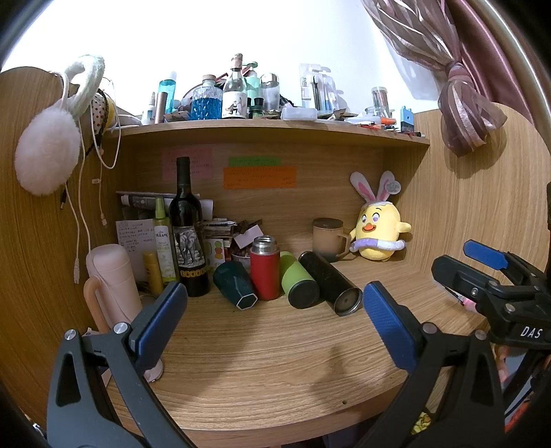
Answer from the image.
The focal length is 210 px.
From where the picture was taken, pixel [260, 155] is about 57.8 centimeters away.
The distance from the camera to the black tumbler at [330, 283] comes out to 39.0 centimeters.
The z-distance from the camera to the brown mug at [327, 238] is 58.1 centimeters.
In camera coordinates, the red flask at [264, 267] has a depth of 40.6 centimeters.
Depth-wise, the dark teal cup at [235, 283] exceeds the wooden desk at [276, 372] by 15.2 centimeters.
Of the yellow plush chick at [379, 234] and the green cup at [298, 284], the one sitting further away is the yellow plush chick.
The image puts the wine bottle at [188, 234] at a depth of 39.2 centimeters.
